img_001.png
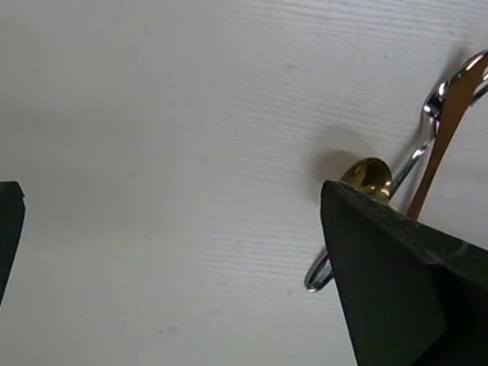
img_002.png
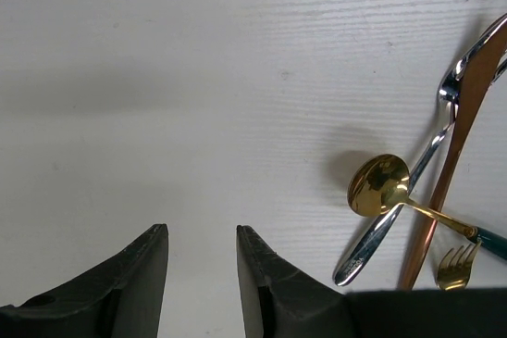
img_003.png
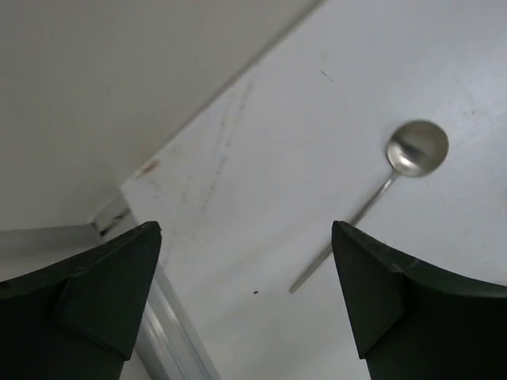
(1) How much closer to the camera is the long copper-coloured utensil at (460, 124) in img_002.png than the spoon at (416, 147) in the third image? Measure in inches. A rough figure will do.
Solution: 3 inches
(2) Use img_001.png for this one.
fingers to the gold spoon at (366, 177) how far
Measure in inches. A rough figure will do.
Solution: roughly 8 inches
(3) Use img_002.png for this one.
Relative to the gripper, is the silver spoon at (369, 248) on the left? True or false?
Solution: false
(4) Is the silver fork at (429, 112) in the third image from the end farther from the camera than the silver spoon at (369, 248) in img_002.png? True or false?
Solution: true
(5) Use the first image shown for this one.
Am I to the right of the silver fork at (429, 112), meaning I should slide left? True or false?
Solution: false
